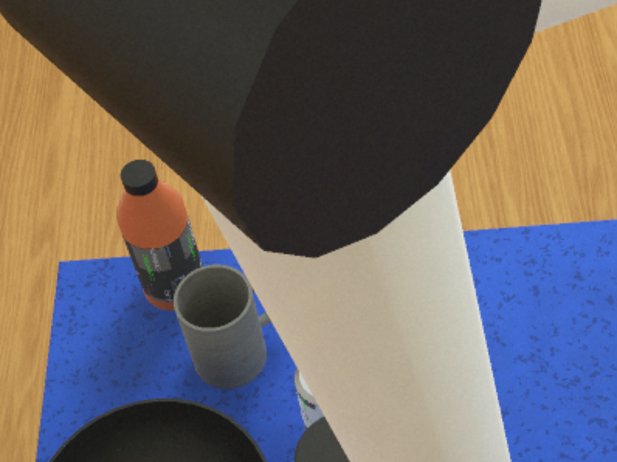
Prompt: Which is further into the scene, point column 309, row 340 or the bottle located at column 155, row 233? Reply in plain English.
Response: Farther: the bottle located at column 155, row 233

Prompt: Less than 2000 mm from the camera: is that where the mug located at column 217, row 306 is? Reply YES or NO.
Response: YES

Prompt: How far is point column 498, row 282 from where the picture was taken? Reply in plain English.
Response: 1115 mm, roughly.

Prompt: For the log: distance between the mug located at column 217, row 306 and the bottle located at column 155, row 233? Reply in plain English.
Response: The distance is about 95 mm.

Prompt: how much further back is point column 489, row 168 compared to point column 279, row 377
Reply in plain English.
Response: Around 1064 mm deeper.

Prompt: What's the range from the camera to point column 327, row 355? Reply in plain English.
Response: Maybe 366 mm.

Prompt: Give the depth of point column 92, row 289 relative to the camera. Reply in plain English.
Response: Around 1156 mm.

